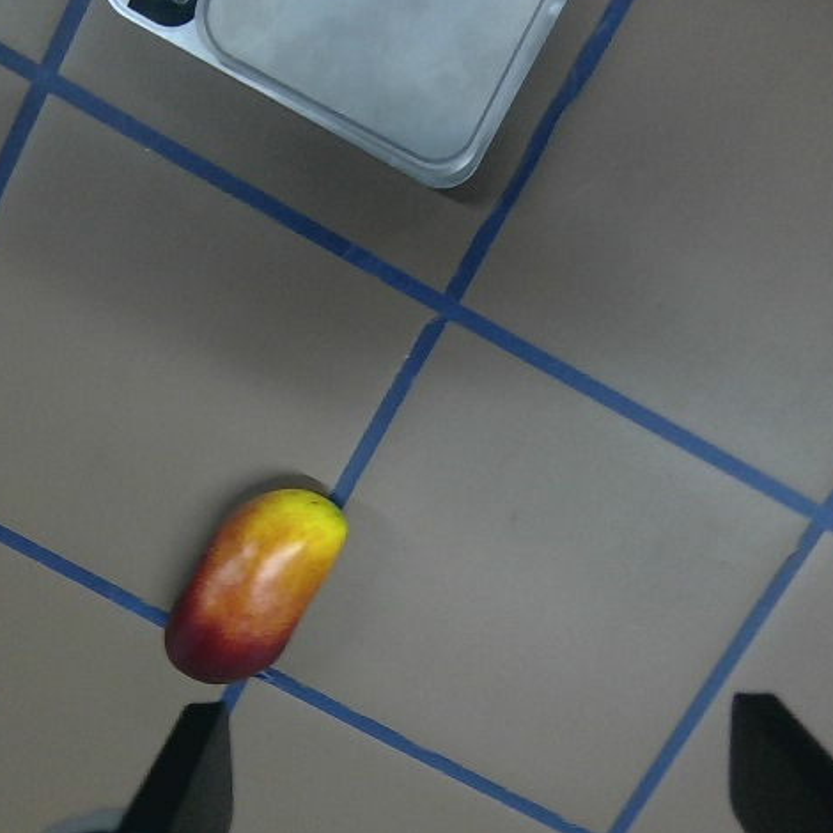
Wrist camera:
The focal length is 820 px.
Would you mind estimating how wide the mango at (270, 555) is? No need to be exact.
~2 inches

